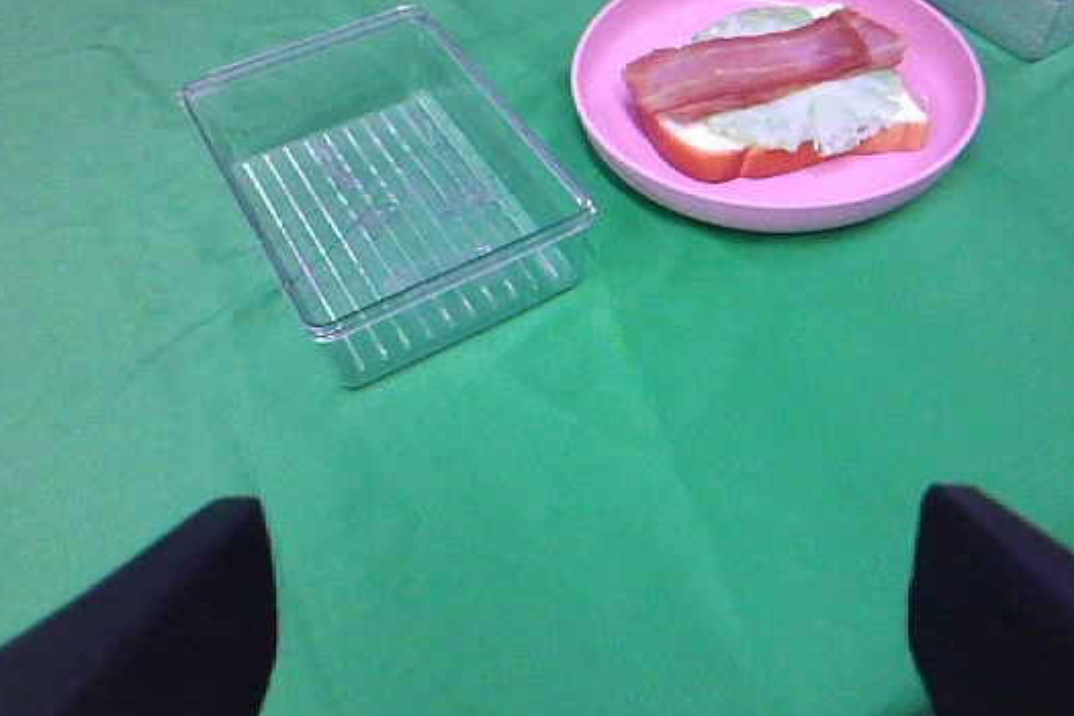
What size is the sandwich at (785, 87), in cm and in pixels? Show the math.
Real size ~ 13.8 cm
Edges: (639, 116), (896, 66)
Size in pixels = sqrt((896 - 639)**2 + (116 - 66)**2) = 262 px
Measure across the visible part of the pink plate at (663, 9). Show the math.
Real size ~ 20.7 cm
Edges: (573, 93), (982, 93)
Size in pixels = 982 - 573 = 409 px
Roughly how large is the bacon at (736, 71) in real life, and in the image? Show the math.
Real size ~ 14.8 cm
Edges: (633, 94), (899, 35)
Size in pixels = sqrt((899 - 633)**2 + (94 - 35)**2) = 272 px
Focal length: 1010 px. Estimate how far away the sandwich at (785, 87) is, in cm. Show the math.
Distance from the camera = focal length * real size / size in pixels = 1010 * 13.8 / 262 = 53.2 cm
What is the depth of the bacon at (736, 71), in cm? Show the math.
Distance from the camera = focal length * real size / size in pixels = 1010 * 14.8 / 272 = 55.0 cm
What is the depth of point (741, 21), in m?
0.560
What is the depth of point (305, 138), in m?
0.550
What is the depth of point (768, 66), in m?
0.522
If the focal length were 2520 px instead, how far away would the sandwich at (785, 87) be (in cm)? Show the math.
Distance from the camera = focal length * real size / size in pixels = 2520 * 13.8 / 262 = 132.7 cm
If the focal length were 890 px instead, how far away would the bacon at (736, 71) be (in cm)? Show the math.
Distance from the camera = focal length * real size / size in pixels = 890 * 14.8 / 272 = 48.4 cm
